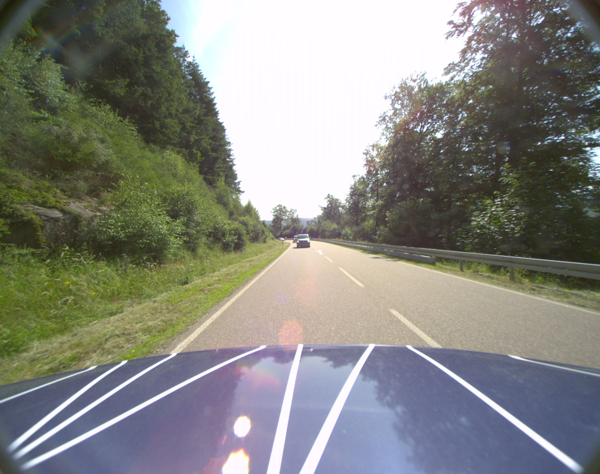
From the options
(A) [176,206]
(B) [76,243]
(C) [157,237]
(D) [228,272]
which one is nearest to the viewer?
(B) [76,243]

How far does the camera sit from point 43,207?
645 centimetres

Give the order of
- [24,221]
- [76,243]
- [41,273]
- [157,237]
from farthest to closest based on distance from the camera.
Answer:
[157,237] → [76,243] → [24,221] → [41,273]

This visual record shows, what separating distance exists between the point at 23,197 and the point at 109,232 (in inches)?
85.7

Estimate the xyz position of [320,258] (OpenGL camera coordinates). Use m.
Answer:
(1.46, -1.42, -15.84)

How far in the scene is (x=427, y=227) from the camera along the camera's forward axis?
1528 cm

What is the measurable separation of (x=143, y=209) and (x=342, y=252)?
49.9ft

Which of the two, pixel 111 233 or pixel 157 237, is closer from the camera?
pixel 111 233

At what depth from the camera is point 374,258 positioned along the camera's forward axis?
1481cm

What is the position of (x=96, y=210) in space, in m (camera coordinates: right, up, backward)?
(-8.07, 1.14, -8.29)

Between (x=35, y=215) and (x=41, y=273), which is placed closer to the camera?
(x=41, y=273)

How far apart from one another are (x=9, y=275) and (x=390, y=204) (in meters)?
34.7

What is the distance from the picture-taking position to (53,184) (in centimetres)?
742

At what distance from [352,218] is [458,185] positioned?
48682 millimetres

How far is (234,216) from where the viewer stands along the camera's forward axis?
30.4 m

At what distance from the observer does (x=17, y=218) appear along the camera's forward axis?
576cm

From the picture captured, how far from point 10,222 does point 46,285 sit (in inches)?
85.5

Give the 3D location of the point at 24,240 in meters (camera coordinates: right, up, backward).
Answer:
(-7.61, -0.04, -5.80)

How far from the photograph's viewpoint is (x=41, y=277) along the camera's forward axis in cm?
543

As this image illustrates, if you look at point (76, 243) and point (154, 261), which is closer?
point (76, 243)

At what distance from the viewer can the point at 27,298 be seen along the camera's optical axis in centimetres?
456

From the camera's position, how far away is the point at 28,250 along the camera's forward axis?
5.91m

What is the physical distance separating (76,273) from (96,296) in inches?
45.4
